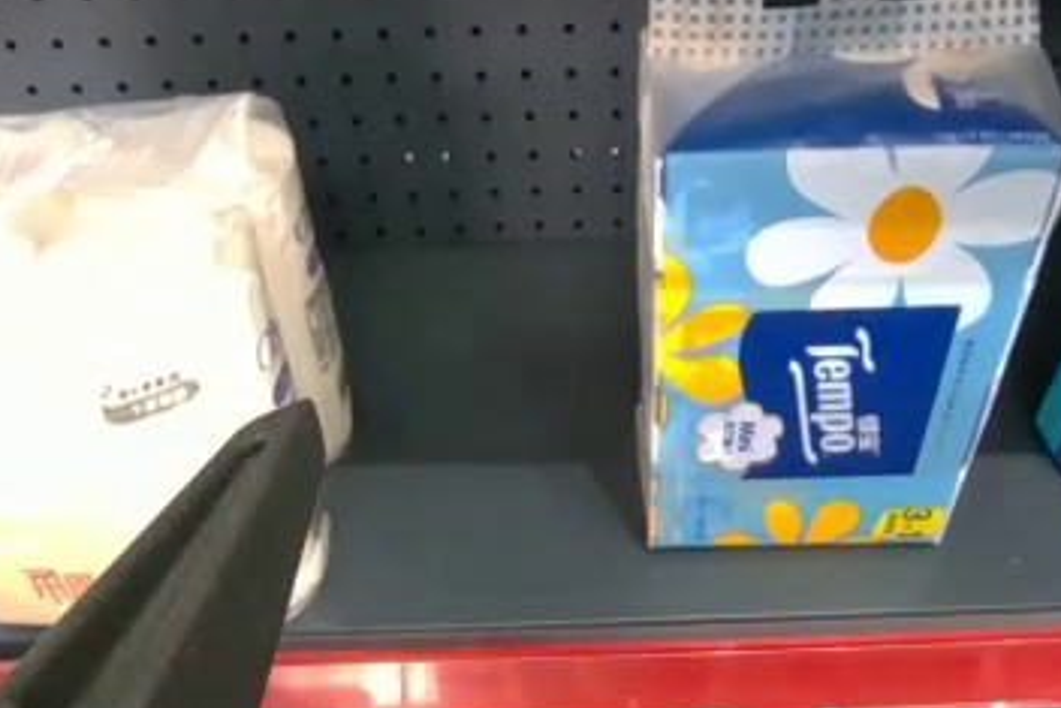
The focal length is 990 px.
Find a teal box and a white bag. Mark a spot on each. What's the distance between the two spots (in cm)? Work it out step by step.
Teal box: at (854, 188), depth ≈ 31.4 cm
White bag: at (70, 314), depth ≈ 30.7 cm
Gap across the image ≈ 25.0 cm
Depth gap = 31.4 − 30.7 = 0.7 cm
Total distance = √(gap across the image² + depth gap²) = √(25.0² + 0.7²) = 25.0 cm
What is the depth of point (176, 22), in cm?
50.3
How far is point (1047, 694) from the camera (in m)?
0.436
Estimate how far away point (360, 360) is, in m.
0.527
